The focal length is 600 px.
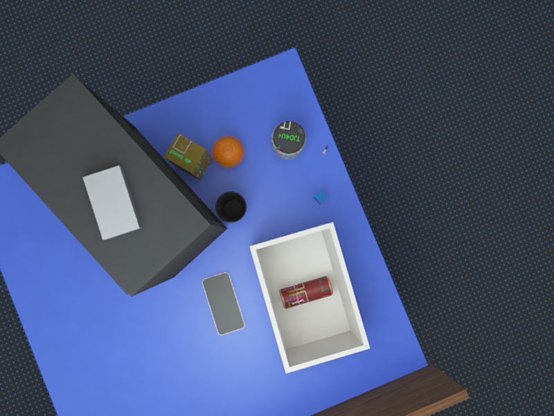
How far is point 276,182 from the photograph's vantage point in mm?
1601

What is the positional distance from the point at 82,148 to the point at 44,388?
1455 mm

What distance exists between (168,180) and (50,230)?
0.645m

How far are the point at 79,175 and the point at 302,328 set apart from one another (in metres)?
0.757

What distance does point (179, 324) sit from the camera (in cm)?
157.8

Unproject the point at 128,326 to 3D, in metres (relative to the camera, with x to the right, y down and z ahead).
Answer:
(-0.392, 0.313, 1.575)

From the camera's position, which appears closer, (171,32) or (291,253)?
(291,253)

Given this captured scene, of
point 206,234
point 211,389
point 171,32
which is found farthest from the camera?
point 171,32

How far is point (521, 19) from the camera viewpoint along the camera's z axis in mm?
2316

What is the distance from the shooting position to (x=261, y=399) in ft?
5.161

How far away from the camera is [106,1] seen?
2.285m

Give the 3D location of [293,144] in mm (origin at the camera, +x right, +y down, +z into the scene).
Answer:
(42, -159, 1495)

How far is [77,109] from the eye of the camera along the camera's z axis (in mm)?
1092

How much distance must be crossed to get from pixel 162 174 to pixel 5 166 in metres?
0.716

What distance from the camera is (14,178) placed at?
1.587 m

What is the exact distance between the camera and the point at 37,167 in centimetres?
108.5

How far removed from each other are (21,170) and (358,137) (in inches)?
56.66

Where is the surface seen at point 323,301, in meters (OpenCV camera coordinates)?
(0.124, 0.249, 1.586)

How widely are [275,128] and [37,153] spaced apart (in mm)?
605

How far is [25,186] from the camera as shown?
1586 millimetres

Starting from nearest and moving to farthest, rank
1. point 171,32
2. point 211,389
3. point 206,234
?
point 206,234 → point 211,389 → point 171,32

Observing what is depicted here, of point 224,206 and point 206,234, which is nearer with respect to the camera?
point 206,234
